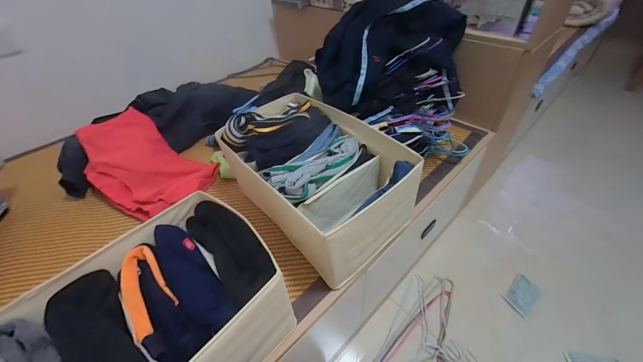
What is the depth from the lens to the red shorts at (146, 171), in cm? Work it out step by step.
Edges: (82, 127), (184, 197)
Real span across the view ~ 34.8 cm
Apparent span = sqrt((184 - 82)**2 + (197 - 127)**2) = 124 px
Focal length ~ 270 px
Distance from the camera = focal length * real span / apparent span = 270 * 34.8 / 124 = 75.8 cm
